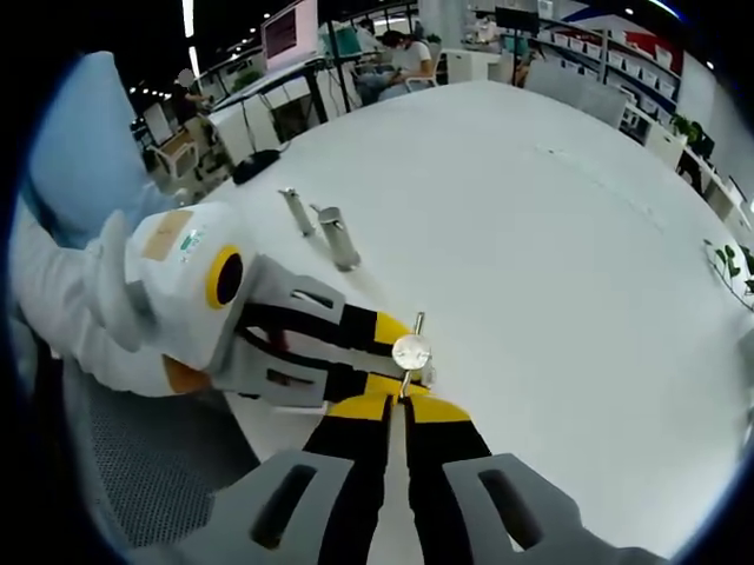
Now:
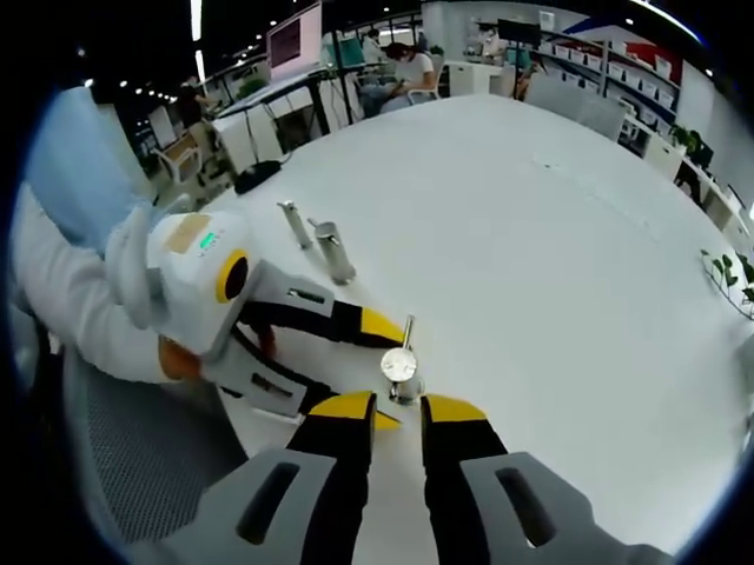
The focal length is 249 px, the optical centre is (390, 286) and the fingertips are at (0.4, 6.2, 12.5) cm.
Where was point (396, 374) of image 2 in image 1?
[409, 362]
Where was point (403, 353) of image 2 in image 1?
[415, 340]
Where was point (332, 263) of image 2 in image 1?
[336, 248]
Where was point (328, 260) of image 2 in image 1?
[331, 246]
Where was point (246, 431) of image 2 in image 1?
[258, 436]
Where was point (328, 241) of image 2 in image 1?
[331, 226]
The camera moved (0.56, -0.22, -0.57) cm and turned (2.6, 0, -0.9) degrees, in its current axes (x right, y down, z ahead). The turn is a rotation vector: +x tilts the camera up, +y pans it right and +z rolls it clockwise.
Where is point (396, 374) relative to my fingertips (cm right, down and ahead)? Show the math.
Match in image 1: (409, 362)
Lens distortion: small
With the camera's turn undone = (409, 362) rotated by (-2.6, 0, 0.9) degrees = (408, 375)
Parallax in x = 408 - 396 = 12 px
Pixels from centre = 408 - 390 = 18 px
Depth = (focal length × move right - pixels from centre × move ahead) / parallax = (249 × 0.56 - 18 × (-0.57)) / 12 = (139.44 - (-10.26)) / 12 = 149.7 / 12 = 12.5 cm
Right of the camera ≈ 0.3 cm
Down from the camera ≈ 4.6 cm
From the fingertips = (right, down, depth) - fingertips = (0.3, 4.6, 12.5) - (0.4, 6.2, 12.5) = (-0.1, -1.6, 0.0) cm
Between the fingers? maybe
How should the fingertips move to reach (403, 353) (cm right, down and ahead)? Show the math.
Match in image 1: (415, 340)
Lens distortion: small
With the camera's turn undone = (415, 340) rotated by (-2.6, 0, 0.9) degrees = (414, 352)
Parallax in x = 414 - 403 = 11 px
Pixels from centre = 414 - 390 = 24 px
Depth = (focal length × move right - pixels from centre × move ahead) / parallax = (249 × 0.56 - 24 × (-0.57)) / 11 = (139.44 - (-13.68)) / 11 = 153.12 / 11 = 13.9 cm
Right of the camera ≈ 0.7 cm
Down from the camera ≈ 3.9 cm
From the fingertips = (right, down, depth) - fingertips = (0.7, 3.9, 13.9) - (0.4, 6.2, 12.5) = (0.3, -2.3, 1.4) cm
Between the fingers? no
